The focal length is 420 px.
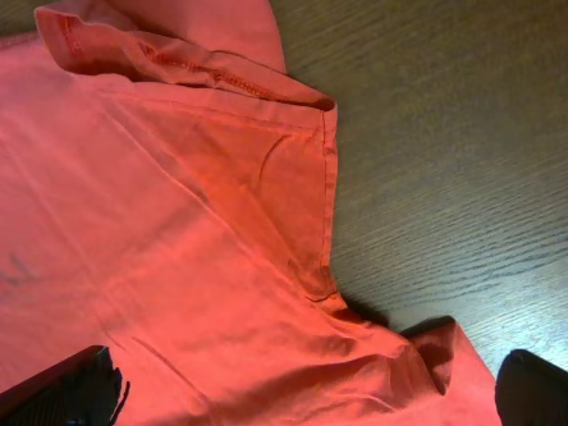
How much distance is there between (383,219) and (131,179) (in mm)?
171

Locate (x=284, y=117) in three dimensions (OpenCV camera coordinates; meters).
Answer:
(0.001, -0.061, 0.267)

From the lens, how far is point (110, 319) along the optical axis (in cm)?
30.5

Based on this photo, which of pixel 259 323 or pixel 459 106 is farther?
pixel 259 323

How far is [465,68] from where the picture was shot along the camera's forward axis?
251 mm

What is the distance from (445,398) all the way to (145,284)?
0.233 meters

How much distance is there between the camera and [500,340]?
11.23 inches

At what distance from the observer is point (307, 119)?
266 millimetres

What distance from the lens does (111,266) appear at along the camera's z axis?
297mm

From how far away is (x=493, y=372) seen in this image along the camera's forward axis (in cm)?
29.1

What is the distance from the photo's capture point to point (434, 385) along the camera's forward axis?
29.2 cm

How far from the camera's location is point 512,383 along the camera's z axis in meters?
0.087

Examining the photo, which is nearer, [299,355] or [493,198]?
[493,198]

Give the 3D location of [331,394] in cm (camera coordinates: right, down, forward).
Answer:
(3.6, 13.4, 30.2)

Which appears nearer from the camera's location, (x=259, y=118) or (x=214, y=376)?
(x=259, y=118)

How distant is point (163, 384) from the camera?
1.021 feet

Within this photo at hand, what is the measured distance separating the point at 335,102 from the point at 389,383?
20.2 cm

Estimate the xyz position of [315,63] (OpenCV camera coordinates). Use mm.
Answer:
(20, -93, 258)

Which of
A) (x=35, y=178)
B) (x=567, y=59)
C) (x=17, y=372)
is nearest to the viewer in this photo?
(x=567, y=59)

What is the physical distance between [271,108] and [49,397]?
0.719 feet

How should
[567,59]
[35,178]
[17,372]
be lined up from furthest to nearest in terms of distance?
1. [17,372]
2. [35,178]
3. [567,59]

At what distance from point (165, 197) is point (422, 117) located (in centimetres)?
17.6

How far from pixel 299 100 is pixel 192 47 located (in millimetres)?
74
